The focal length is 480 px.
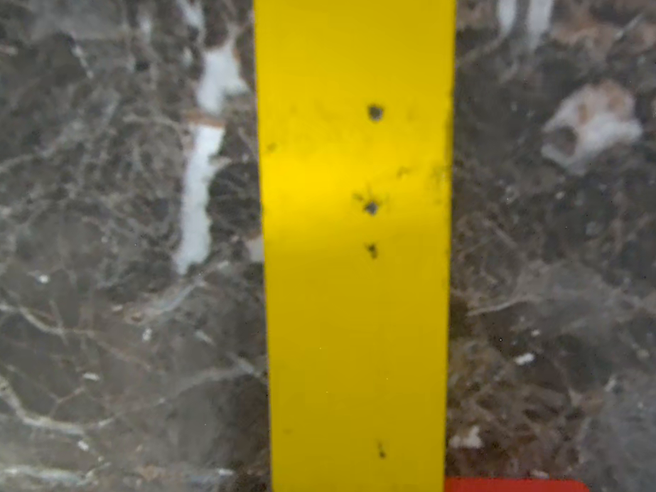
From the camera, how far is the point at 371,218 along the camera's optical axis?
7.5cm

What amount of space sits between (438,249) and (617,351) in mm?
42

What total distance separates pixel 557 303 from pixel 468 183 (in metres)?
0.03

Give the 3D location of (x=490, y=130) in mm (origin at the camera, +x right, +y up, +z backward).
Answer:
(29, 19, -83)

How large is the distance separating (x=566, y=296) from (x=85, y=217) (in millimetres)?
92

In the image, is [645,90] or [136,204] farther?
[136,204]

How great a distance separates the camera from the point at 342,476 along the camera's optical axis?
0.08 meters

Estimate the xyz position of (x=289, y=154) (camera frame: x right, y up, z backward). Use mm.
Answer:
(-5, 13, -77)

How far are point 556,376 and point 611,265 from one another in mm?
22

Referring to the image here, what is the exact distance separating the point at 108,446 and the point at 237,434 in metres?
0.03

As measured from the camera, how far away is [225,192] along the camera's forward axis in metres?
0.10

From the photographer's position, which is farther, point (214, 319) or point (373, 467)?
point (214, 319)

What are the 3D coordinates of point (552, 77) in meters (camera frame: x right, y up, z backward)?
(0.039, 0.027, -0.080)

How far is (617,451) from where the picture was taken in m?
0.08

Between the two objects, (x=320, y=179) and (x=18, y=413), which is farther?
(x=18, y=413)

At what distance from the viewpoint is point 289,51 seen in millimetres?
76

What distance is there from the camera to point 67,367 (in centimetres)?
10.5

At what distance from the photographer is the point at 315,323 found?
7.8 cm

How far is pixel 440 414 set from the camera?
0.243 ft

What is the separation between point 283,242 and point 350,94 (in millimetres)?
23

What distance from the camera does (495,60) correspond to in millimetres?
82
